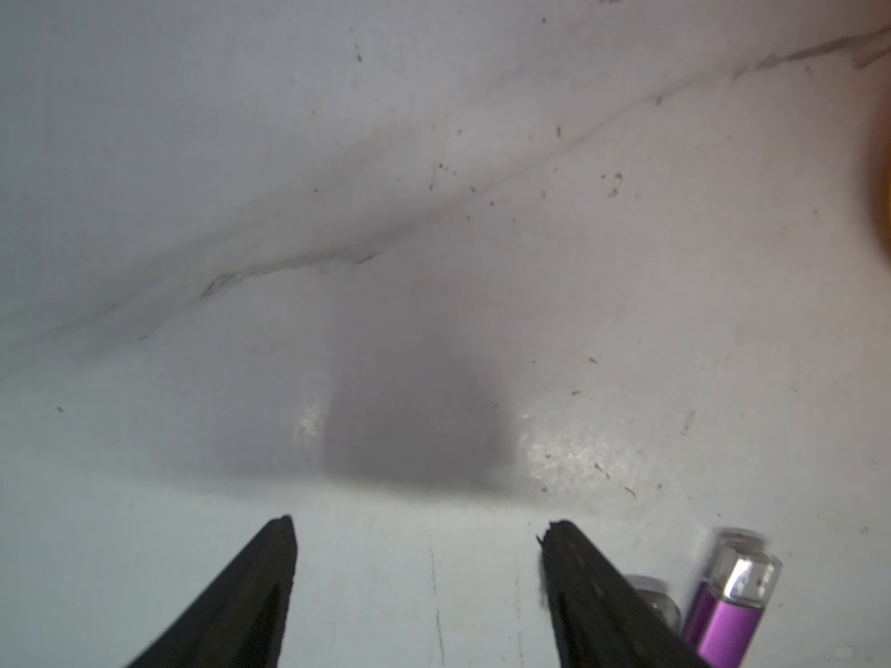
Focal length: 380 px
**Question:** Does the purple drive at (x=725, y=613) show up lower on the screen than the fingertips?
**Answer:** yes

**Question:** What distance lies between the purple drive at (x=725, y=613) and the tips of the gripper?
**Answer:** approx. 10.2 centimetres

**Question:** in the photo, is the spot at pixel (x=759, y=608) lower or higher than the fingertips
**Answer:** lower

